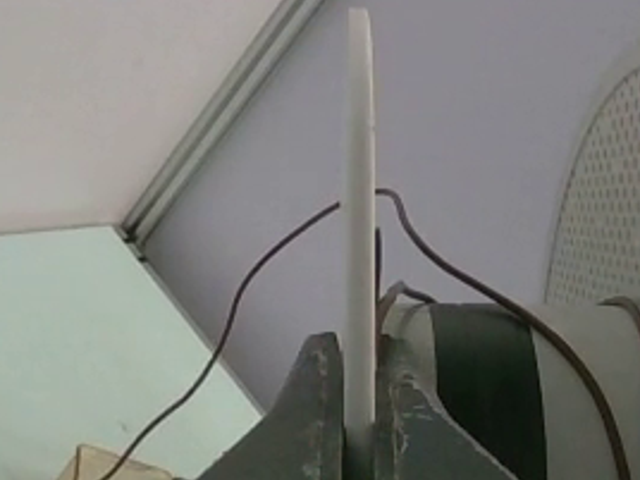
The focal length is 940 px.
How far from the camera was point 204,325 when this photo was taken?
1.100m

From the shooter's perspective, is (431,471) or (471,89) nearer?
(431,471)

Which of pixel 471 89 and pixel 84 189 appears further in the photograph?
pixel 84 189

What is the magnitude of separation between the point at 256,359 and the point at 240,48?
13.56 inches

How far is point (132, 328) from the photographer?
0.960 meters

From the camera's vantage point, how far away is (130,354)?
928 mm

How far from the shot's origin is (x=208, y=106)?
1047 millimetres

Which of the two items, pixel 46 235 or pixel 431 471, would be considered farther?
pixel 46 235

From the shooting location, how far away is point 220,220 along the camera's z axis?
107.8cm

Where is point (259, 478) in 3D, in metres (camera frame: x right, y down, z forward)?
(-0.006, 0.023, 0.089)

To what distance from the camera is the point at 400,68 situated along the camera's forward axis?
3.123 feet

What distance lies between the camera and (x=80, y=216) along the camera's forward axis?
1.040m

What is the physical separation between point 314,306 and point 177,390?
0.180m

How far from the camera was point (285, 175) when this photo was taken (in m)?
1.030

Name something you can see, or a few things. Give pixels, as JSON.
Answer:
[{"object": "dark band", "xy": [497, 383]}]

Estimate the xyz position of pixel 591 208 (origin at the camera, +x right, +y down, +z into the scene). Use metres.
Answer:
(0.063, -0.007, 0.213)

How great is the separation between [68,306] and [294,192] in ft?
0.879

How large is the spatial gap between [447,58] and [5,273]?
47.6 cm
